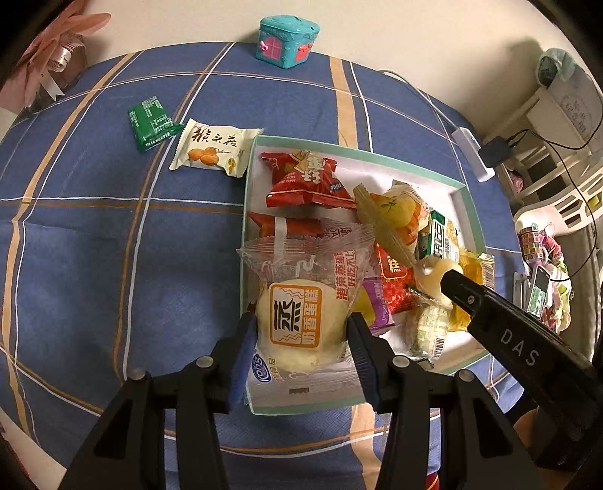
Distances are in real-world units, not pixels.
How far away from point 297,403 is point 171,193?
8.33 inches

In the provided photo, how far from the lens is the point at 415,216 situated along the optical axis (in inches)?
6.10

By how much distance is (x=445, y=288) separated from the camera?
0.136 m

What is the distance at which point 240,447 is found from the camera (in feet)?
0.457

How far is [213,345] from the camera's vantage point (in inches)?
6.43

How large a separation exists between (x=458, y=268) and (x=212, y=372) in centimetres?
22.0

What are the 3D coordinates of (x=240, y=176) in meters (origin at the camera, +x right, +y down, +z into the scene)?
(-0.053, -0.073, 0.191)

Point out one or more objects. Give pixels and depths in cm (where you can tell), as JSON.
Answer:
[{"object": "tray", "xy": [469, 205], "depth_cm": 25.5}, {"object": "teal toy box", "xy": [288, 36]}, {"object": "blue plaid desk", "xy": [94, 241]}, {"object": "green packet", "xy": [150, 123], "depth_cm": 17.6}, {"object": "clear-wrapped steamed cake", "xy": [301, 320]}, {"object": "white snack packet", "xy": [214, 150], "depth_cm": 18.7}]

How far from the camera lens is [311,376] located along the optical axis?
6.86 inches

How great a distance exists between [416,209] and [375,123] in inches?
7.88

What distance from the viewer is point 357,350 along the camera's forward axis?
95mm

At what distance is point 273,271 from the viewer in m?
0.120

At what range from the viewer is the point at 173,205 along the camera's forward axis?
0.607 feet

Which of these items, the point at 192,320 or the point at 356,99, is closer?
the point at 192,320

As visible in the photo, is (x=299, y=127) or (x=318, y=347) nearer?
(x=318, y=347)

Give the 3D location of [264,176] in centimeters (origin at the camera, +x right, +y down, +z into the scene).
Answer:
(-3.4, -7.8, 20.8)

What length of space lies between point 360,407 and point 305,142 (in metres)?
0.254

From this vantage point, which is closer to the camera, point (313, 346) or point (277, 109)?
point (313, 346)
